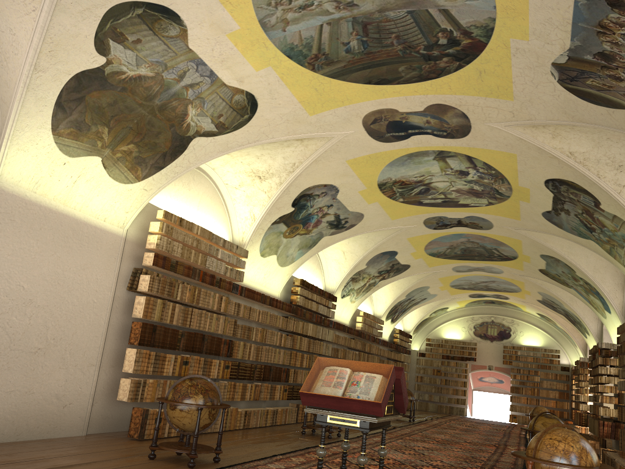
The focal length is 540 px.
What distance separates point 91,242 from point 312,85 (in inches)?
212

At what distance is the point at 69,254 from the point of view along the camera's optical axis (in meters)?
10.1

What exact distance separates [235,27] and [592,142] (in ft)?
24.5

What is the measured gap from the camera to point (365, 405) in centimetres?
764

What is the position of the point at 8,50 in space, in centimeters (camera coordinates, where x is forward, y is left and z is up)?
(824, 463, 297)

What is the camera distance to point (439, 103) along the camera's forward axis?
11.3 metres

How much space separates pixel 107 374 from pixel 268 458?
3.80 metres

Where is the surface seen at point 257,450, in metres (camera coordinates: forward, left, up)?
(11.25, 1.15, -4.27)

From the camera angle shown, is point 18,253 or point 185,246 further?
point 185,246

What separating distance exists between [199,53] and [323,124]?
12.3 ft

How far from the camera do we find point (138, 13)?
329 inches

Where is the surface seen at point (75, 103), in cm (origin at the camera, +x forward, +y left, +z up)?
(915, 400, 240)

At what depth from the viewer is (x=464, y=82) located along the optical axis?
33.8 feet

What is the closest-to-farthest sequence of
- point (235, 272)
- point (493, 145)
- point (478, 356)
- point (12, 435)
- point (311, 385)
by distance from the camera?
point (311, 385), point (12, 435), point (493, 145), point (235, 272), point (478, 356)

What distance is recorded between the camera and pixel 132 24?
8.48 m

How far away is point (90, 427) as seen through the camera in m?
10.9

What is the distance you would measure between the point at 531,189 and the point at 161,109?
970 cm

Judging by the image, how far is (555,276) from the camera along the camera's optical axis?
22.4 metres

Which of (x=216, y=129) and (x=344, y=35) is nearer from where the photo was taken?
(x=344, y=35)

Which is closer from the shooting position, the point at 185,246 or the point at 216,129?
the point at 216,129

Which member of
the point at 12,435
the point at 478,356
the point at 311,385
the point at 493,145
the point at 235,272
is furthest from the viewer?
the point at 478,356

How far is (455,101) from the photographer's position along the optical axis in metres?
11.1

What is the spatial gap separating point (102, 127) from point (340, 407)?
6464 mm
